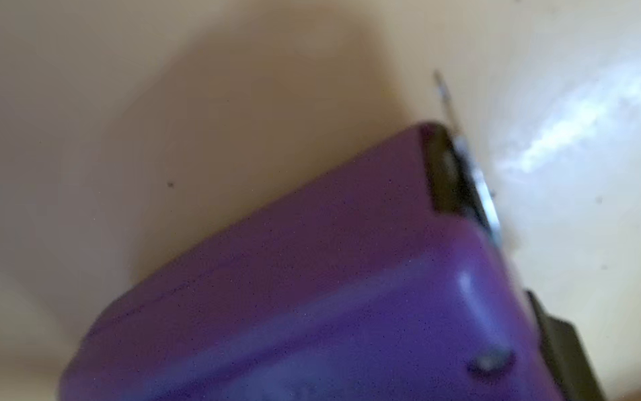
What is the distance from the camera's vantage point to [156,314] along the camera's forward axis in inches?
2.67

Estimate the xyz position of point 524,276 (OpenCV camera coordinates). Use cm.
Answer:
(3.9, 1.3, 8.6)

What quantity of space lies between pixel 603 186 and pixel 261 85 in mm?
58

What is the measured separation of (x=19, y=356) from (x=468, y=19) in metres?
0.105

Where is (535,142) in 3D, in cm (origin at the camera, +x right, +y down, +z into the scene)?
(3.4, -0.9, 7.1)

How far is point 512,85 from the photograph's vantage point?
0.066 meters

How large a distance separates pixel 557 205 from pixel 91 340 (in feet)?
0.260

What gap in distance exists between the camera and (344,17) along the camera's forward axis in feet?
0.197

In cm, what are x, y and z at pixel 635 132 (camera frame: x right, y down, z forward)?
(4.9, -1.0, 7.0)

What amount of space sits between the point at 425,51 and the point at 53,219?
0.067 m

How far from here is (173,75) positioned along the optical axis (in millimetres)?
64

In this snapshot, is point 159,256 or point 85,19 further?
point 159,256

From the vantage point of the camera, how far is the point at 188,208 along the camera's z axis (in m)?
0.078

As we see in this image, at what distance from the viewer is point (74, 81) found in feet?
0.212

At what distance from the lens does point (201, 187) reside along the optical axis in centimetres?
7.6

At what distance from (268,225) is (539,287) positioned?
5.4 cm

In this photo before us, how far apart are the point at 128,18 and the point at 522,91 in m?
0.056

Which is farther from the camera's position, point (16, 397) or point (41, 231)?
point (16, 397)

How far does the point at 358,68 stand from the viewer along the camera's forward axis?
64mm

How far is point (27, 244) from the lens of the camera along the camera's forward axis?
0.266 ft
